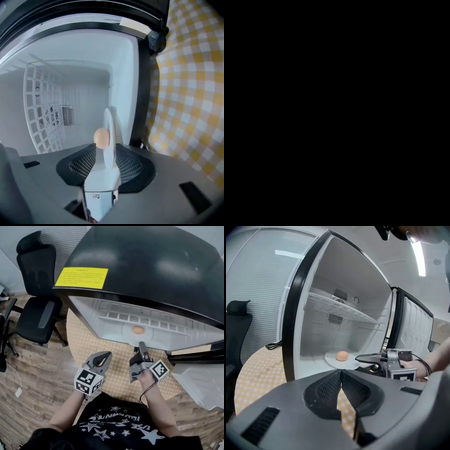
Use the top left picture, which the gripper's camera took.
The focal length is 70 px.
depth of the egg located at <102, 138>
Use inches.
5.7 inches
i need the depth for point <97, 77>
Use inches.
8.9 inches
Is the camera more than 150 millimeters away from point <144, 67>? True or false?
false
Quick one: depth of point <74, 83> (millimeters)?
234 millimeters
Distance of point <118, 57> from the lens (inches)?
4.2 inches
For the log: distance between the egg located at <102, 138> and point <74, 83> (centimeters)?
23.9 centimeters
